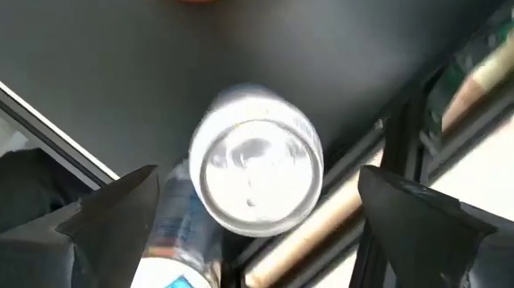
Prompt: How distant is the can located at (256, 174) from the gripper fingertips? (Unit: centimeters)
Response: 2.0

